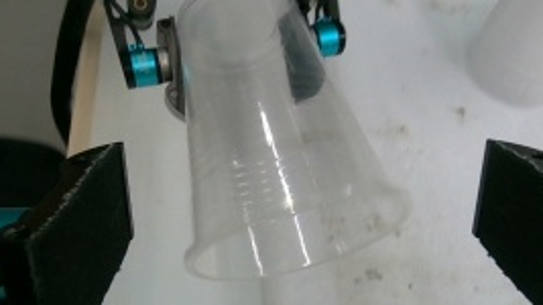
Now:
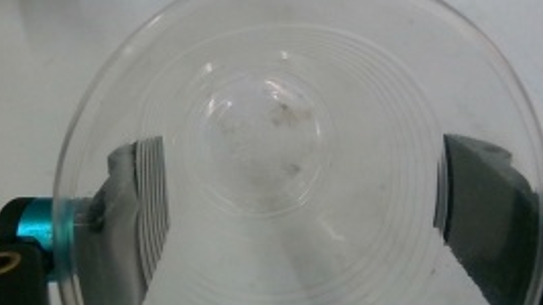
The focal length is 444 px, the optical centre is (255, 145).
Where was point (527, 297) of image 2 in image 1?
on the gripper
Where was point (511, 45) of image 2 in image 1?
out of view
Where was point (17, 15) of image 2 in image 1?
hidden
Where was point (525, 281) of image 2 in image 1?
on the gripper
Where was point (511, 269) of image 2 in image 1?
on the gripper
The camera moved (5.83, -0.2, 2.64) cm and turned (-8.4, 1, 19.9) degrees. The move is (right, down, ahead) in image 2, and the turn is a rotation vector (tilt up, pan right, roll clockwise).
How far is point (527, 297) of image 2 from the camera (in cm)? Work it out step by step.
Same point in image 1: it moves with the camera, so can't triangulate
Depth by eye ≈ 6.2 cm
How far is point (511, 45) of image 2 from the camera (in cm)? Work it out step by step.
Same point in image 1: out of view, so can't triangulate
Depth by eye ≈ 24.7 cm
